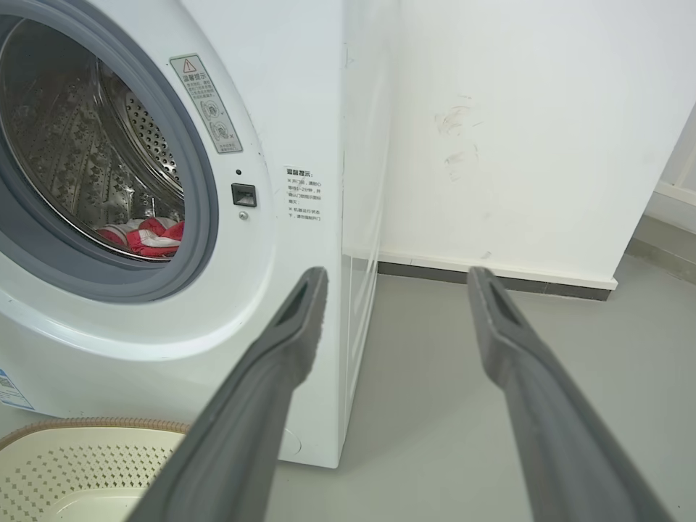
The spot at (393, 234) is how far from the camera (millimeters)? 1010
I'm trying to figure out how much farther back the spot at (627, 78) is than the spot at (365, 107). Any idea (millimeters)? 315
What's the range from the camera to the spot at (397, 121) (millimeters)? 849
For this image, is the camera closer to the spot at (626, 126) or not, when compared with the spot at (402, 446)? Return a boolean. false
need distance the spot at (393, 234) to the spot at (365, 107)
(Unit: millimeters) 648
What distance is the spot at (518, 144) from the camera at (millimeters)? 811
